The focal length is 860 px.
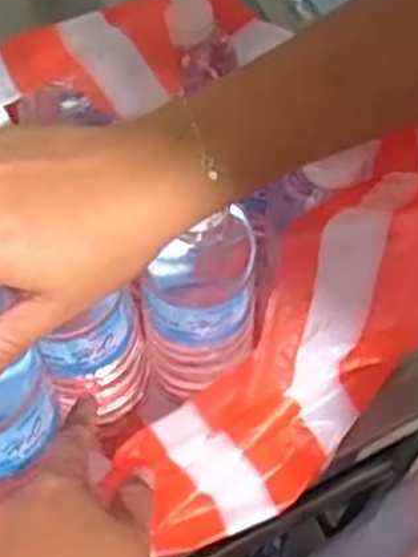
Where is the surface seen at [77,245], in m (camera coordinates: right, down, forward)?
(-0.051, -0.014, 0.340)

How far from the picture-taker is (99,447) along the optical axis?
0.540 meters

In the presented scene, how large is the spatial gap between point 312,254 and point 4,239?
14.0 cm

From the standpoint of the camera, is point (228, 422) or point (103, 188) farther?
point (228, 422)

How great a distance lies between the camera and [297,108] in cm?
34.3

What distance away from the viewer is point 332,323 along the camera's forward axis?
0.401 m

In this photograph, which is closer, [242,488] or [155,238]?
[155,238]

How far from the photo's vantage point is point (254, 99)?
1.150ft

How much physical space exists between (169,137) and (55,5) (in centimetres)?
51.5

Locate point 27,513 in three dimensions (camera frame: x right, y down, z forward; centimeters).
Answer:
(-7.5, 9.6, 37.8)

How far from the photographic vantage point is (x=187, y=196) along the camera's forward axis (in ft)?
1.132

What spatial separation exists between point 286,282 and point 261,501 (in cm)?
13.3

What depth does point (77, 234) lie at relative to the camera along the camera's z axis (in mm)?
340

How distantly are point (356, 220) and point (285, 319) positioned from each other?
0.065 meters

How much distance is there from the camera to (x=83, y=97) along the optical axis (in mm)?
405

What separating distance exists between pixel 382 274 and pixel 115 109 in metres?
0.146

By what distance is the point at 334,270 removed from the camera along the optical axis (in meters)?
0.387

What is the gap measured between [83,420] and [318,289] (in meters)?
0.139

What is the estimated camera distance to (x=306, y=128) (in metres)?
0.346

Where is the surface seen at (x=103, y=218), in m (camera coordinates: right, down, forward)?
(-0.042, -0.024, 0.340)
